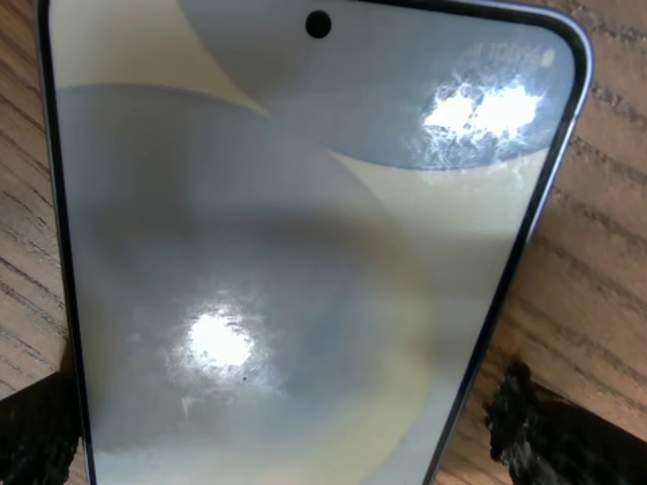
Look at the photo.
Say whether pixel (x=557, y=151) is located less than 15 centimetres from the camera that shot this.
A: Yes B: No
A
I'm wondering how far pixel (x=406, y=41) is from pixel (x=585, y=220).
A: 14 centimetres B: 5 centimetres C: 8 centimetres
B
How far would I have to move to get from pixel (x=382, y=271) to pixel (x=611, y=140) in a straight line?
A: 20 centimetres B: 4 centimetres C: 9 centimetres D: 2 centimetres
B
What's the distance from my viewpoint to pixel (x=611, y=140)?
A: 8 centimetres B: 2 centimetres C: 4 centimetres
A
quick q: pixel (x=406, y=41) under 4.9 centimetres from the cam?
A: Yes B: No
B
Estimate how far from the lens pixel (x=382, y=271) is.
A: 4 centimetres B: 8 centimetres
B
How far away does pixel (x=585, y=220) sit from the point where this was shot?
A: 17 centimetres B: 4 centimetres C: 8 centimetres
C
